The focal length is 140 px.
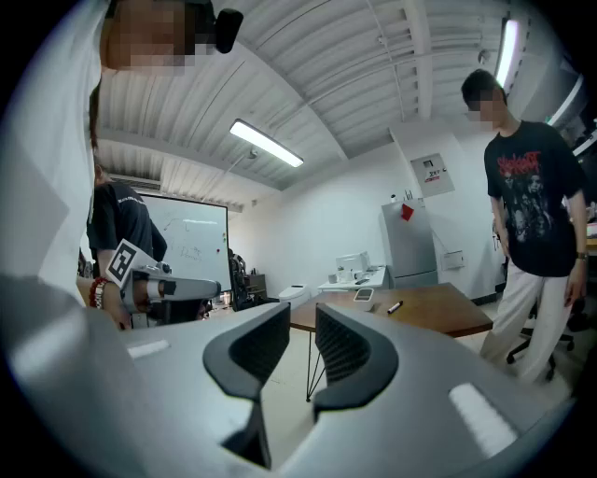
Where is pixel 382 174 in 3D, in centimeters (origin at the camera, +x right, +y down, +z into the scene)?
(135.7, -101.2, 202.8)

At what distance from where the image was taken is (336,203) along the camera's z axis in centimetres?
253.2

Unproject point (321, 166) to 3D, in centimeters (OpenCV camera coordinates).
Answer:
(43.0, -144.3, 276.8)

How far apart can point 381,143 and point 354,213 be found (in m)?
1.416

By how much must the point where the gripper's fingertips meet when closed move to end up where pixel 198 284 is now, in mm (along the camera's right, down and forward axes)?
(-147, 20, 71)

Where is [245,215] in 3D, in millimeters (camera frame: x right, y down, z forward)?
(-1798, -658, 4394)

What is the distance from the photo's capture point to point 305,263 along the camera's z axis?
2870 mm

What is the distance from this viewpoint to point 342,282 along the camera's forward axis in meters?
1.315

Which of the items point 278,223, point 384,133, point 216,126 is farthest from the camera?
point 278,223

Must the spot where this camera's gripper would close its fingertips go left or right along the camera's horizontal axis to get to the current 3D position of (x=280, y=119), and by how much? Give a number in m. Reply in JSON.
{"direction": "left", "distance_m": 0.280}

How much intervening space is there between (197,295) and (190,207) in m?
1.375

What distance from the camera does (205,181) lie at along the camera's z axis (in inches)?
107.63

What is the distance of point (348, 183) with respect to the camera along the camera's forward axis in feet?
7.880

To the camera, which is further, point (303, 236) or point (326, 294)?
point (303, 236)

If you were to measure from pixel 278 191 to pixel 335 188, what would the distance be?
4.985ft

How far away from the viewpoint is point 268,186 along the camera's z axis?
3076 millimetres

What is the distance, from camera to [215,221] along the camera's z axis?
1.326m

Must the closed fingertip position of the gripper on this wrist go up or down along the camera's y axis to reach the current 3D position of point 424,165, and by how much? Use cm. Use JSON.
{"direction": "up", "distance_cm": 104.1}

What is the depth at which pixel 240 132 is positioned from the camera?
1339mm

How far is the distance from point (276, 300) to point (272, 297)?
157mm

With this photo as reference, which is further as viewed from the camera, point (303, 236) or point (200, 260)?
point (303, 236)

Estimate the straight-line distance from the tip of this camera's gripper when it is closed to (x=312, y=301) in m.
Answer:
1.020

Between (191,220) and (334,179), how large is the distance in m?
2.405

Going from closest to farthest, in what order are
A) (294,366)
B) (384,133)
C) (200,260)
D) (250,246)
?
(294,366) → (200,260) → (384,133) → (250,246)

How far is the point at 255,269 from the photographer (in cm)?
387.0

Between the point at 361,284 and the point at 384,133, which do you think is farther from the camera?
the point at 384,133

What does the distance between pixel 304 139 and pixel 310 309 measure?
2.422 metres
